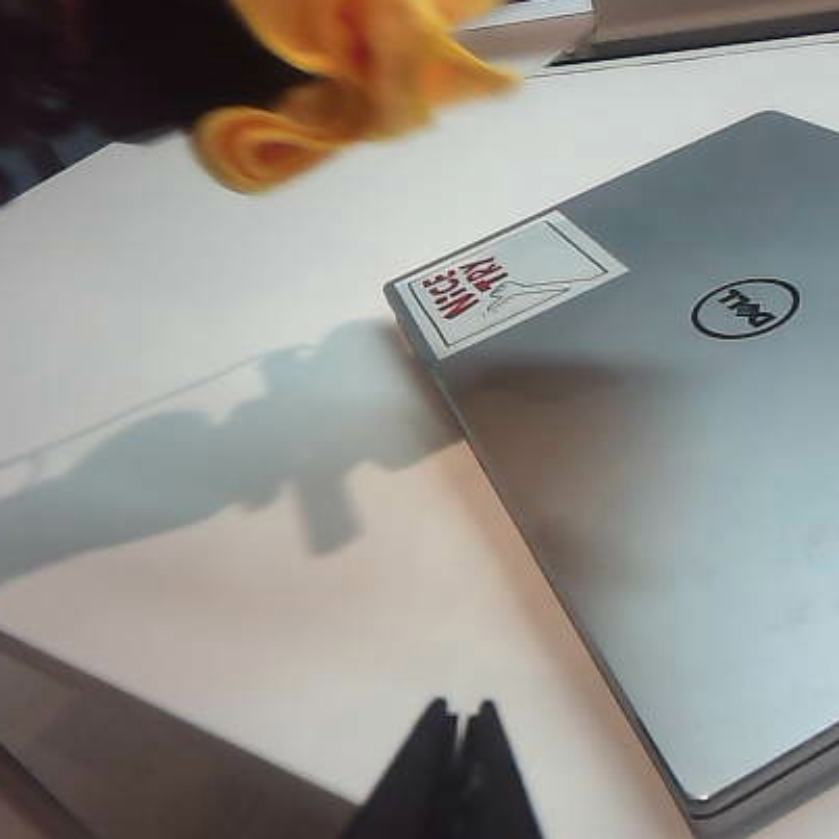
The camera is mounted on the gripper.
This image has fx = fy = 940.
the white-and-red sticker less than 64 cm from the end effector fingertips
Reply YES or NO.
YES
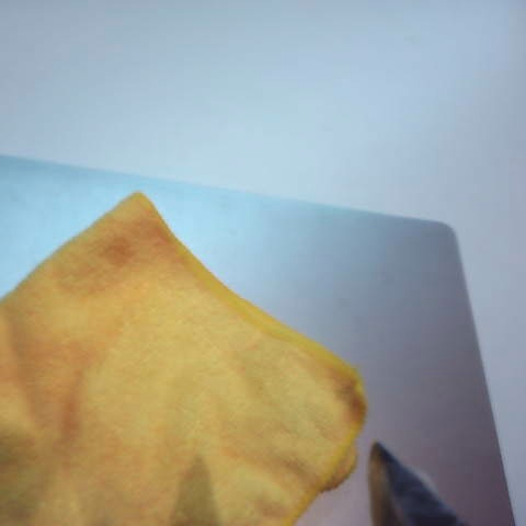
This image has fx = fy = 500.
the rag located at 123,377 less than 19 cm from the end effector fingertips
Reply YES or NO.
YES
